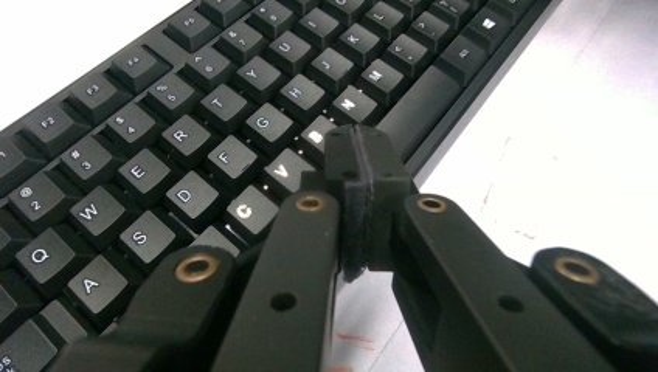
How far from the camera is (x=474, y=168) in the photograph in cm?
14.6

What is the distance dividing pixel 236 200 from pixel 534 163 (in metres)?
0.127

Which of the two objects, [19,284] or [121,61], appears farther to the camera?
[121,61]

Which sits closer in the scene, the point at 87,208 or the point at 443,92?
the point at 87,208

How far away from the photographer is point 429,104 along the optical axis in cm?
13.5

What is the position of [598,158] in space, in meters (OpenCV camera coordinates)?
(0.121, -0.012, 0.150)

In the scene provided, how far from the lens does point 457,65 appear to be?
14.3cm

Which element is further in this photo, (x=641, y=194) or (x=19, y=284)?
(x=641, y=194)

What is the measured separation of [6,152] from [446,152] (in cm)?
16.6

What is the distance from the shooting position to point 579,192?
143 mm

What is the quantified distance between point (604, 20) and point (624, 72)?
36 millimetres

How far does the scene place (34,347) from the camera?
0.308ft

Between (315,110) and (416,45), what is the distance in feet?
0.179

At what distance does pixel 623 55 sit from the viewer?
176 millimetres

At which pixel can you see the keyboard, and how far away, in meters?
(194, 117), 0.129 meters

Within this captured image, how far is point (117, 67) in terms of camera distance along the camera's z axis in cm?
13.2

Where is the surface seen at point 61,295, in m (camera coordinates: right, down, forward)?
(-0.083, 0.034, 0.104)

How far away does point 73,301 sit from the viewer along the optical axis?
0.102 meters
